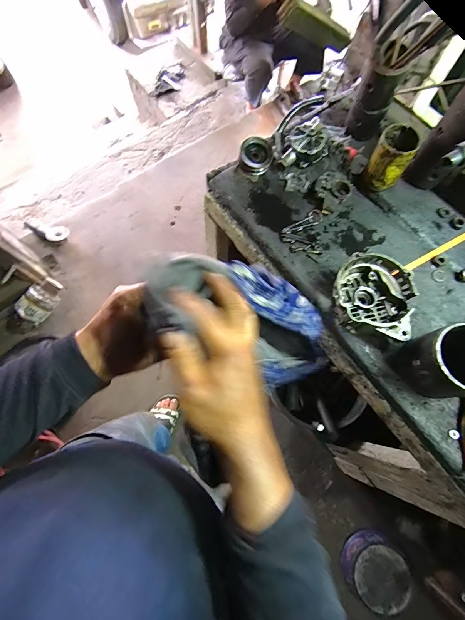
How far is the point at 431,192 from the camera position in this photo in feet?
2.179

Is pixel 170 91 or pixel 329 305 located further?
pixel 170 91

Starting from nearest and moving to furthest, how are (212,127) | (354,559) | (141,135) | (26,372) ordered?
(26,372) < (354,559) < (212,127) < (141,135)

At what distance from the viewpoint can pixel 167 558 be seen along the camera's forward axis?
0.243 metres

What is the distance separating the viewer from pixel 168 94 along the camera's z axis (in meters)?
2.230

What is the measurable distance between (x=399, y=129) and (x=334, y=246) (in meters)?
0.265

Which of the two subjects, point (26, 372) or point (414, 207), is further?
point (414, 207)

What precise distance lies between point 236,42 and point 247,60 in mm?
111

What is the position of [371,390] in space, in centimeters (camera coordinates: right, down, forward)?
(27.0, 15.5, 58.5)

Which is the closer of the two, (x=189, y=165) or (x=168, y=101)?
(x=189, y=165)

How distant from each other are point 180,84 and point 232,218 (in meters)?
2.237

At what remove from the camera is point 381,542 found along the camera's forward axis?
3.639 ft

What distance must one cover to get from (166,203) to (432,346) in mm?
1487

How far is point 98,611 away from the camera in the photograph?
0.615 ft

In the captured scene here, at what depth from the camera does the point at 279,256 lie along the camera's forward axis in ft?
2.075

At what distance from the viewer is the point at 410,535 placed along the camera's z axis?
3.539ft

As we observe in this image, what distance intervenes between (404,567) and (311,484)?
1.228ft

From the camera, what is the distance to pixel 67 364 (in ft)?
1.037

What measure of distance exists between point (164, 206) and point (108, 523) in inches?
62.95

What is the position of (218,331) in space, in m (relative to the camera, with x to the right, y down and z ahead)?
(-0.013, 0.020, 0.277)

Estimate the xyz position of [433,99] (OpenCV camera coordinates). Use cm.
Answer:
(48.9, -51.1, 70.7)

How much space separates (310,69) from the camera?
2.007 m

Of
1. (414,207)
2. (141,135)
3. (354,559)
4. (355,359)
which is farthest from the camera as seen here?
(141,135)
